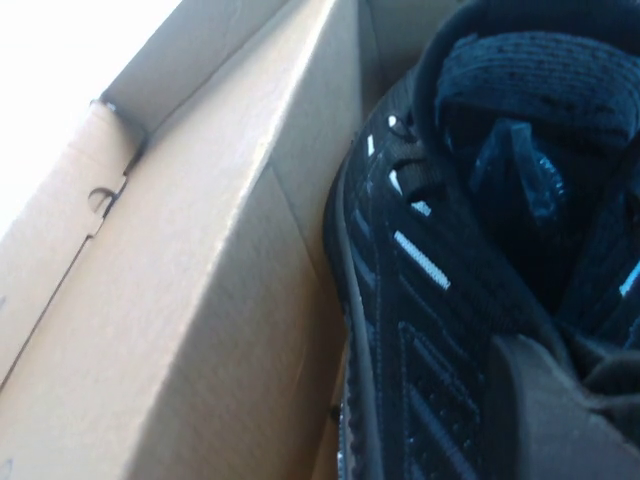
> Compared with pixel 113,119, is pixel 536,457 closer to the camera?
yes
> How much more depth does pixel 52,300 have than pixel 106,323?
approx. 12.3cm
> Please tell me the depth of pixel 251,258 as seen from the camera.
approx. 19.4cm
